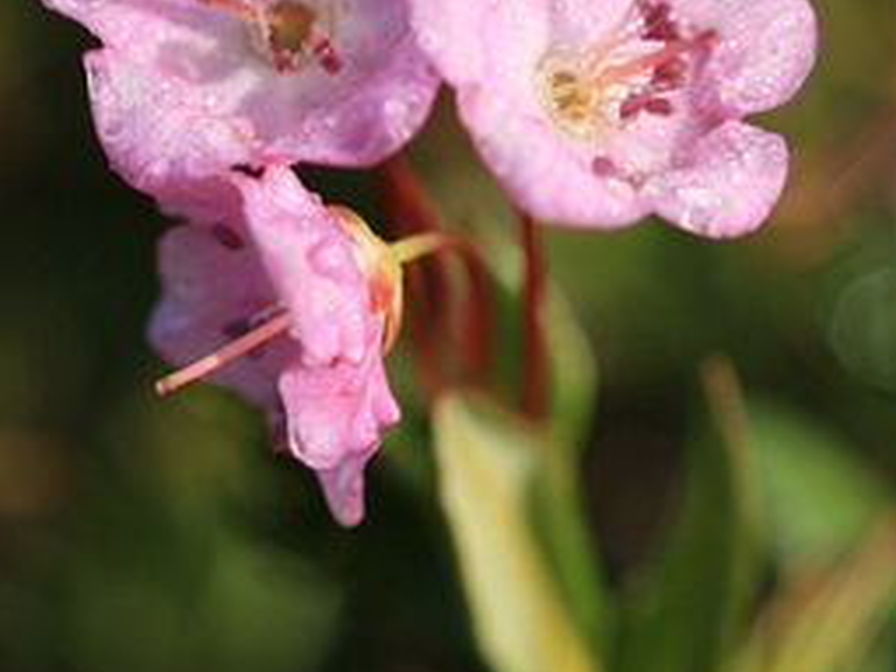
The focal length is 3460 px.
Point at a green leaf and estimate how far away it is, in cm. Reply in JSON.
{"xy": [684, 596], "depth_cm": 12.5}
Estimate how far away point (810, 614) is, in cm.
13.5
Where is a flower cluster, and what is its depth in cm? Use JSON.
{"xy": [355, 57], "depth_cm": 11.2}
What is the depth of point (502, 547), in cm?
12.3
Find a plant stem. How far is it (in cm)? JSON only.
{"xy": [533, 323], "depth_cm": 11.6}
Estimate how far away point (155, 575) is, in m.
0.17
